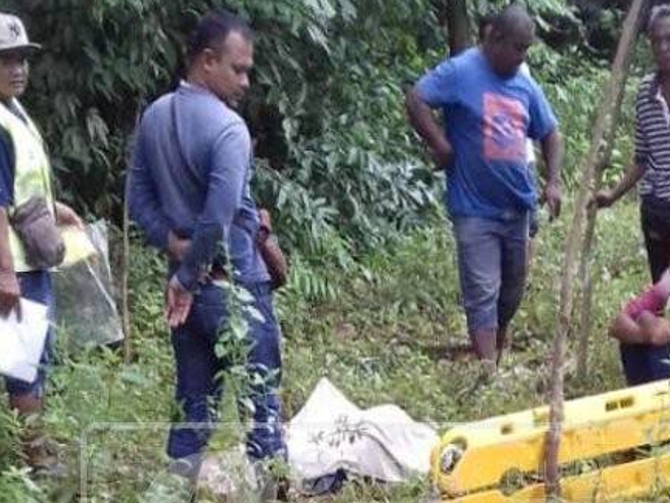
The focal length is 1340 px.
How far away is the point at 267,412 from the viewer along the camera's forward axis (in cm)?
386

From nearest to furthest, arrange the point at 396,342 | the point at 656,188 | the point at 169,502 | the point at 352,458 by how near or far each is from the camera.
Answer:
the point at 169,502 → the point at 352,458 → the point at 656,188 → the point at 396,342

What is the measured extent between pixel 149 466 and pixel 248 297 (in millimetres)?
759

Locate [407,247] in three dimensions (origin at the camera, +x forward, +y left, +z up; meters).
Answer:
(7.87, -0.42, 0.02)

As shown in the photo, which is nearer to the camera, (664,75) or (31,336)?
(31,336)

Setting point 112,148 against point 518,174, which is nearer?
point 518,174

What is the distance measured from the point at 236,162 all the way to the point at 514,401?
1.72 meters

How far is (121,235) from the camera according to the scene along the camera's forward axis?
6614 millimetres

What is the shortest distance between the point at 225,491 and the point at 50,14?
356 cm

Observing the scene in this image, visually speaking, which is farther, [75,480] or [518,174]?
[518,174]

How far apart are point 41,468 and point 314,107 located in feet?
13.6

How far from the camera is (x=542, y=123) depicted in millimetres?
5528

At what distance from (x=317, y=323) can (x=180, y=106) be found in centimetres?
269

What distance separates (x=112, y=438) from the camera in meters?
3.95

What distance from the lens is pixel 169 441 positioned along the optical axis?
4.04 metres

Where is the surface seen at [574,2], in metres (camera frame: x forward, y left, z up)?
(11.84, -2.12, 2.21)

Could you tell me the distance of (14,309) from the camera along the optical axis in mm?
4262

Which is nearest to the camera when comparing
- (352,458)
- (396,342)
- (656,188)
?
(352,458)

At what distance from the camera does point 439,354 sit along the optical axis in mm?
6122

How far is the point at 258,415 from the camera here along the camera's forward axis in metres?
3.88

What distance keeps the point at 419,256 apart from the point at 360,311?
873 millimetres

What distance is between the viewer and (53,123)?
261 inches

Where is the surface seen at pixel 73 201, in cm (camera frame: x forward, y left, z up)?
(686, 132, 25)
